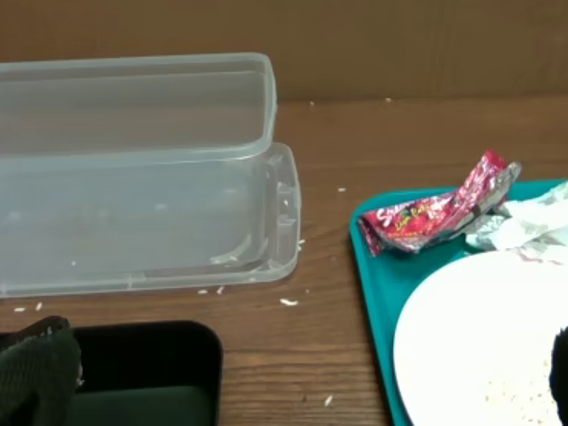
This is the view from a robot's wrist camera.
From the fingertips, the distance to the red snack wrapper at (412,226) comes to 10.9 in.
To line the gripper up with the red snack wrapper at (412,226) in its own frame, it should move 2.8 in right and 4.9 in down.
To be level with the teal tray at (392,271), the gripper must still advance 8.3 in.
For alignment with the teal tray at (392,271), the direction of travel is right.
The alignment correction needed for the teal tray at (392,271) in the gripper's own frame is 2.1 in right and 5.7 in down.
